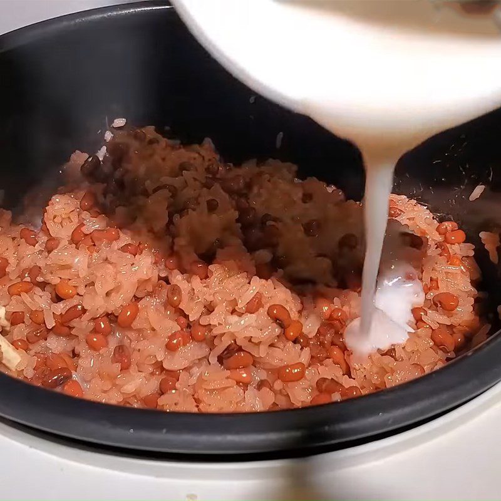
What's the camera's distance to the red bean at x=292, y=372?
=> 13.2 inches.
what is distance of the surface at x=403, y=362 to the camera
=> 13.5 inches, roughly.
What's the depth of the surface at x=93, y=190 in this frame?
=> Looks like 16.0 inches.
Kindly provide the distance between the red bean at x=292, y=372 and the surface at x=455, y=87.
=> Approximately 4.5 inches.
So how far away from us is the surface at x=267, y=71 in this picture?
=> About 11.0 inches.
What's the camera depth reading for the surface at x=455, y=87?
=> Somewhere near 11.0 inches.
